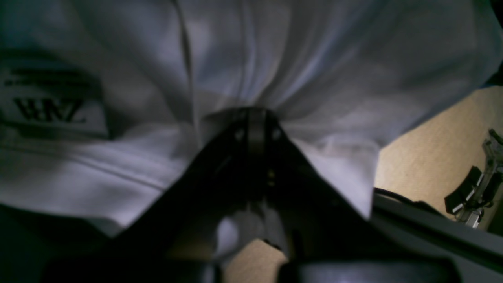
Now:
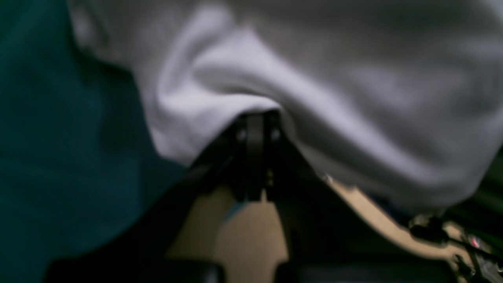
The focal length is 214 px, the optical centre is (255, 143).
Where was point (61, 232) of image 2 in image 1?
out of view
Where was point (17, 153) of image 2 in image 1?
out of view
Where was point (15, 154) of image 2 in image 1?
out of view
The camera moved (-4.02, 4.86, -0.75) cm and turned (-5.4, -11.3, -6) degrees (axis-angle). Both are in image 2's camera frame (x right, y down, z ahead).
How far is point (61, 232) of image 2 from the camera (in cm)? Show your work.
In image 1: out of view, so can't triangulate
Depth ≈ 14.1 cm
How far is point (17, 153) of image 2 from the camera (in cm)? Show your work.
In image 1: out of view, so can't triangulate
Depth ≈ 12.6 cm
